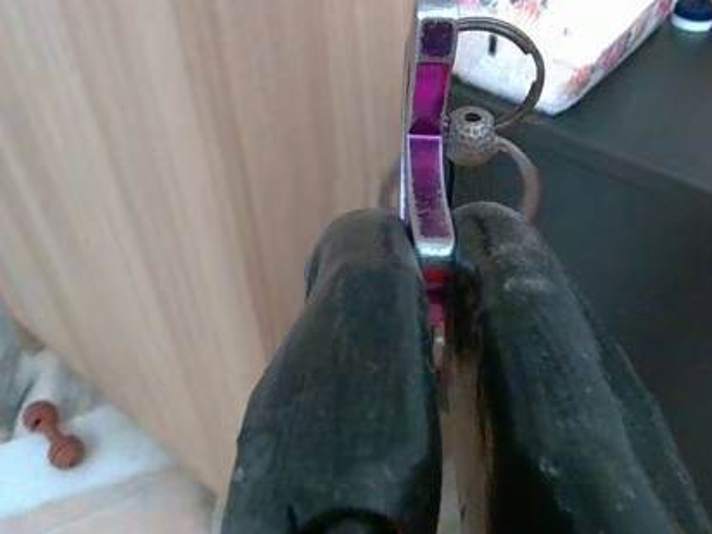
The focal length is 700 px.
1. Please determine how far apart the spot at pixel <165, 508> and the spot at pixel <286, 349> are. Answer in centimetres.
88.8 centimetres
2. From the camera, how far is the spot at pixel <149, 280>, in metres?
0.536 metres
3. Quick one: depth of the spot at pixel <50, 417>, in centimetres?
95.1 centimetres
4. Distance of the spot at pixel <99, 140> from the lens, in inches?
17.7 inches
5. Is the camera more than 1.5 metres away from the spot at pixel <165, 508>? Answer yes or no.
No
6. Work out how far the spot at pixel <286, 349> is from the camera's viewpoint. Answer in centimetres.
6.6 centimetres
